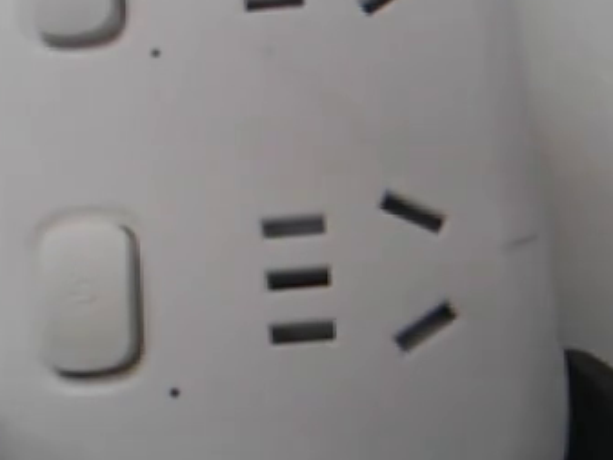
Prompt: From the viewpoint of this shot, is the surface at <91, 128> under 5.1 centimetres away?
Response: No.

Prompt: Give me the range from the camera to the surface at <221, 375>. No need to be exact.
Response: Maybe 10 centimetres.

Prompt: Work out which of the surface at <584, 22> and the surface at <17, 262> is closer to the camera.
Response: Closer: the surface at <17, 262>

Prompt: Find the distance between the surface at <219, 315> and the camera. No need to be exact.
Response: Its depth is about 10 centimetres.

